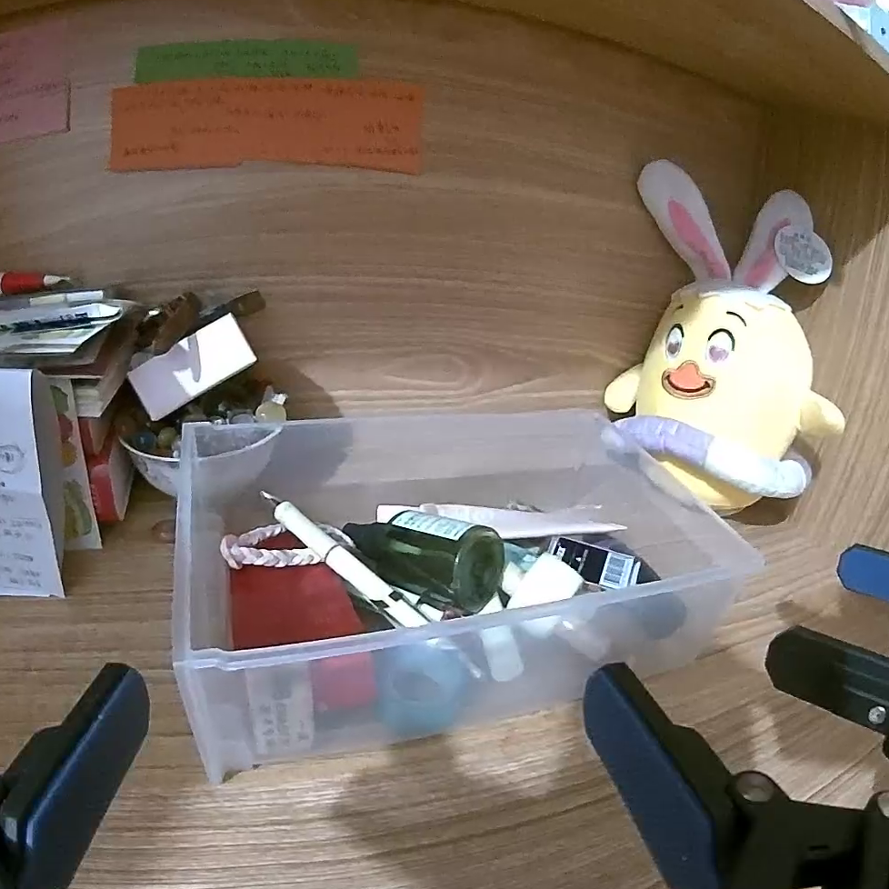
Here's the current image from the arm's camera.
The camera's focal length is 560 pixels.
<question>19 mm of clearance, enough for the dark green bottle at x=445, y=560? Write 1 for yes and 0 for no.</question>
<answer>0</answer>
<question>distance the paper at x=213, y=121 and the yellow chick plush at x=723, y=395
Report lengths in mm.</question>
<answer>roughly 384 mm</answer>
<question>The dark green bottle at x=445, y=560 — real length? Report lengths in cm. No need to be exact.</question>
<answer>roughly 8 cm</answer>
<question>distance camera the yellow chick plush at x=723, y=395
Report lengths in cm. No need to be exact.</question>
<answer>roughly 32 cm</answer>
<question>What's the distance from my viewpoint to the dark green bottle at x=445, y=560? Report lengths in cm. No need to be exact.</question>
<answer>roughly 25 cm</answer>
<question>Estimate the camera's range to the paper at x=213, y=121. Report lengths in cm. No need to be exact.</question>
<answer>roughly 28 cm</answer>
